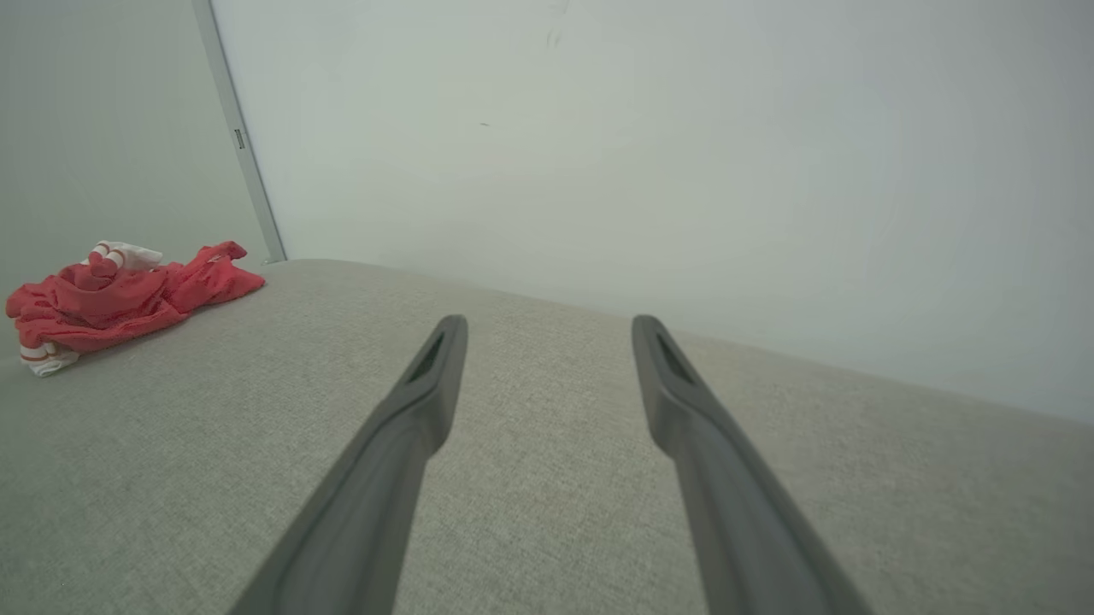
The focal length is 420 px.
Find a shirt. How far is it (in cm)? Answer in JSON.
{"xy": [112, 299], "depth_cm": 34.5}
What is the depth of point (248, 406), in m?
0.273
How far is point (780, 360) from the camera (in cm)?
32.2
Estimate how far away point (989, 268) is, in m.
0.365
